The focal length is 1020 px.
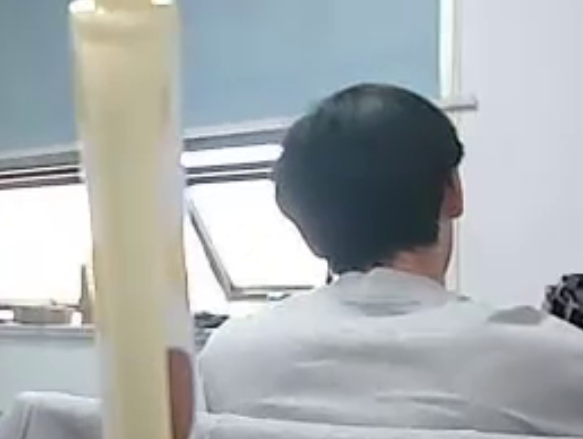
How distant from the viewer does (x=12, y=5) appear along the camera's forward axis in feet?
8.761

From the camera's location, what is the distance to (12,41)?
2.658 meters

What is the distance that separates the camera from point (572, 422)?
619 millimetres

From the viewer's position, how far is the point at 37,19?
2.623 meters

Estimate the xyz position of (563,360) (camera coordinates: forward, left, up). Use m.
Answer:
(0.633, -0.165, -0.086)

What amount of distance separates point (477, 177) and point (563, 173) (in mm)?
160

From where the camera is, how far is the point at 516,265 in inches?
75.86

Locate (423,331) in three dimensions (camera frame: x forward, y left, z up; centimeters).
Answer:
(66.7, -8.5, -7.3)

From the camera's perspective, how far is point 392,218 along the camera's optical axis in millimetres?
802

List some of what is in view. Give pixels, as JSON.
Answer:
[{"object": "pen", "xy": [132, 186]}]

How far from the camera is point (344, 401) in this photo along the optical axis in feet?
2.098

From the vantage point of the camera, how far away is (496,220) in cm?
195.8
